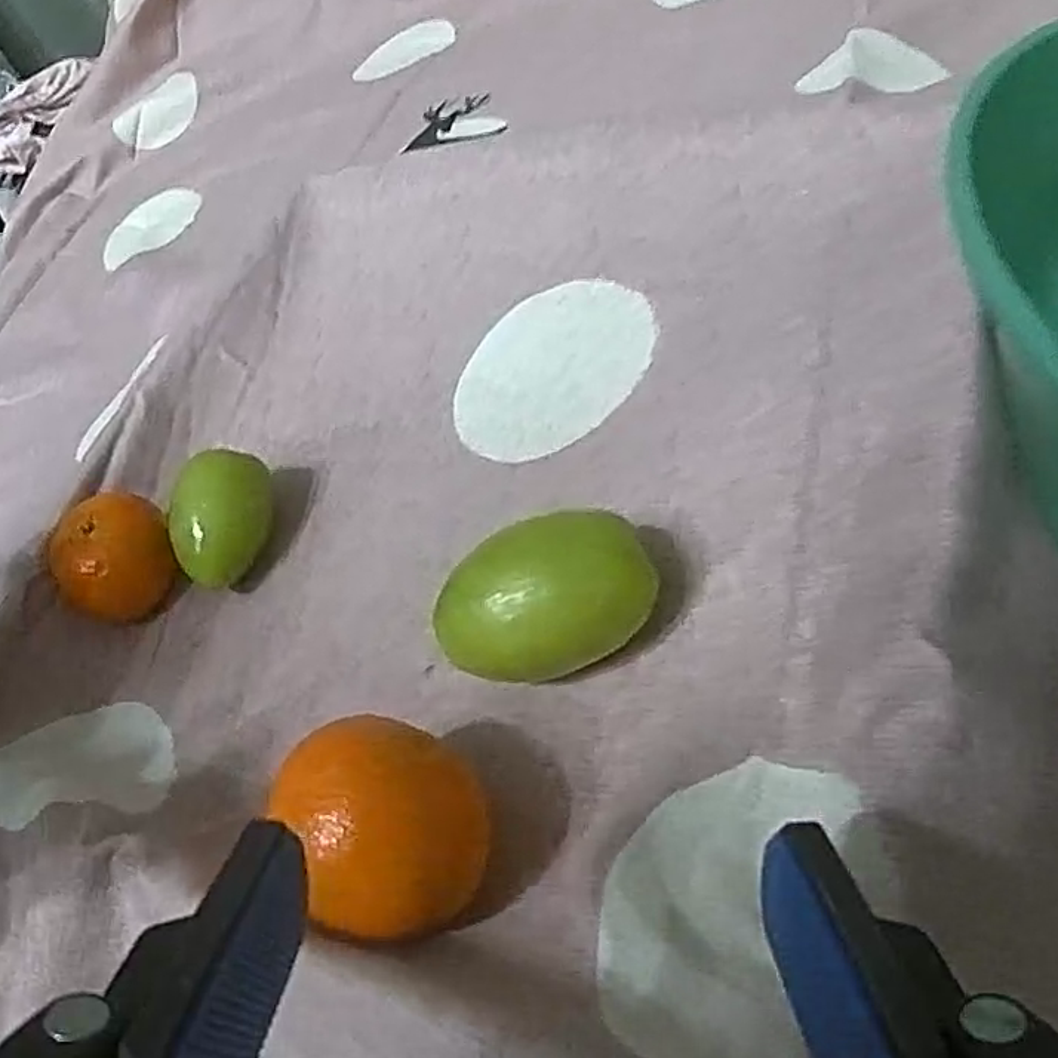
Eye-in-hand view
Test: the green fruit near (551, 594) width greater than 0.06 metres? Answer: no
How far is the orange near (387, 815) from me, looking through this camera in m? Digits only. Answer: 0.165
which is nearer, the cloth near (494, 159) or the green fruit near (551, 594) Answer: green fruit
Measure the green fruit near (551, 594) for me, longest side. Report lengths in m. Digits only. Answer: 0.050
